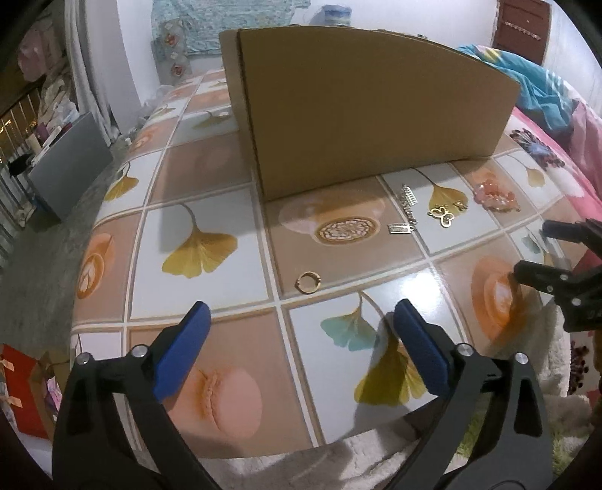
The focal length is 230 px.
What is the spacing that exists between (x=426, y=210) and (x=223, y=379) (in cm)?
17.6

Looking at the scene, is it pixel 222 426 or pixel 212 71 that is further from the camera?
pixel 212 71

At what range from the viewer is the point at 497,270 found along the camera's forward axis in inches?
5.01

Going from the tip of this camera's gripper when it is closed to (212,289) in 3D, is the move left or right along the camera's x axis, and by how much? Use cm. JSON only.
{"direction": "left", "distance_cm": 5.2}

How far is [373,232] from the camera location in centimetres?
14.9

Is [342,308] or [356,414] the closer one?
[356,414]

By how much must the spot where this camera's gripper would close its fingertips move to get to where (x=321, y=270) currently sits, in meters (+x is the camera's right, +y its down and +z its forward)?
(0.011, -0.017, 0.003)

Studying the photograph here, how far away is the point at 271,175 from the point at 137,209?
12.5 centimetres

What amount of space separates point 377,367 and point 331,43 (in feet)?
0.537

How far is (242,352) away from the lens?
0.105 metres

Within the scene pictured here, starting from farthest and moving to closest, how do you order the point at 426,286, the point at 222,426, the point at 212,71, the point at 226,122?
the point at 212,71
the point at 226,122
the point at 426,286
the point at 222,426

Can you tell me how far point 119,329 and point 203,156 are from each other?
0.171 meters

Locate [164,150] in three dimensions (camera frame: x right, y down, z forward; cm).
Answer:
(-15.6, -10.1, 21.4)

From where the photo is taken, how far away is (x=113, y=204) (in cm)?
16.6

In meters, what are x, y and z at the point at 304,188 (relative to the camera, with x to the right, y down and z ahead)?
(0.001, -0.037, 0.165)

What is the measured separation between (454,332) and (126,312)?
0.661 feet

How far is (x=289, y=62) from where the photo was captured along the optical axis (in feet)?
0.288

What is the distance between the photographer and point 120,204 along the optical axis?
0.165 metres

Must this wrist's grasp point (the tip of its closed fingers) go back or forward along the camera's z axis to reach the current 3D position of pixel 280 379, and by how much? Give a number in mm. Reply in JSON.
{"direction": "back", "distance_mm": 33}

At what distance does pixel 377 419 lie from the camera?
0.084 metres

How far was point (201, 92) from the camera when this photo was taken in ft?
1.111

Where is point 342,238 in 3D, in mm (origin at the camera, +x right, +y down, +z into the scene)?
(25, -1, 146)

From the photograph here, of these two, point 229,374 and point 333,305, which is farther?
point 333,305

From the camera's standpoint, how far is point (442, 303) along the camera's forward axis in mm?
118

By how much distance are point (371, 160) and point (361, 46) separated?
0.296ft

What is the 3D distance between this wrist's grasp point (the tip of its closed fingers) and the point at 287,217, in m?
0.057

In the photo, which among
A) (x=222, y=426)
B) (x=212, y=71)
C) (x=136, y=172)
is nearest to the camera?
(x=222, y=426)
